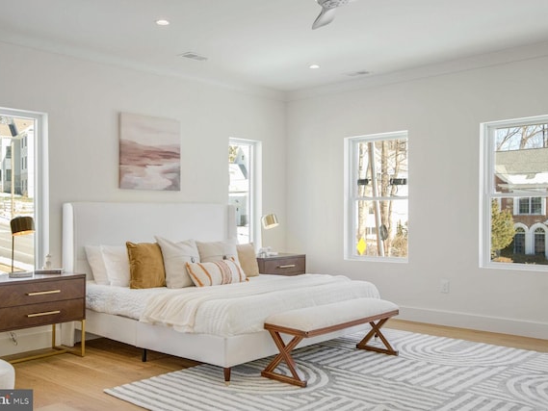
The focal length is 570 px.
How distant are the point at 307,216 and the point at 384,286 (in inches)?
52.4

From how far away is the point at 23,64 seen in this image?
4787 millimetres

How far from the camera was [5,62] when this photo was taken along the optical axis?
4674 mm

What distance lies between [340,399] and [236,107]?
4030mm

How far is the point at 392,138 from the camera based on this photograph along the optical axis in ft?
20.9

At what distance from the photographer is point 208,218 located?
6075mm

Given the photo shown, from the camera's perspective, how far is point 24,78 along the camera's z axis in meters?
4.79

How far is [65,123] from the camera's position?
5.07m

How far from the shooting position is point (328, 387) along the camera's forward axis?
3.70 m

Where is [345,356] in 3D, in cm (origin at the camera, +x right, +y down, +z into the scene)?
(56, 119, 447)

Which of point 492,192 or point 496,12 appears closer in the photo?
point 496,12

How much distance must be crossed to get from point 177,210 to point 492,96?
3.29 metres

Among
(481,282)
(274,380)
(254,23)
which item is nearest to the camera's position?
(274,380)

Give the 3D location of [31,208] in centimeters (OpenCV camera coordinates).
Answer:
(-211, 3, 495)

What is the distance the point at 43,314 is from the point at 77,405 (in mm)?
1159

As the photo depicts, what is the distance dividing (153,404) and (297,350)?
157cm

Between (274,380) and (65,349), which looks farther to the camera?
(65,349)

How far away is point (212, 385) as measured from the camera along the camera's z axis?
12.2ft

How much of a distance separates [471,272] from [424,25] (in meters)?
2.48

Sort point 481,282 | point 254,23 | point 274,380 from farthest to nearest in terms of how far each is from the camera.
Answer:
point 481,282 → point 254,23 → point 274,380

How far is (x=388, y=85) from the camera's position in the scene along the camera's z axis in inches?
246

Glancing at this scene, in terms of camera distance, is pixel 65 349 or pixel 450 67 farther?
pixel 450 67

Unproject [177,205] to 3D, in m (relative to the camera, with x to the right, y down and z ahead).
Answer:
(-0.98, 0.00, 5.79)
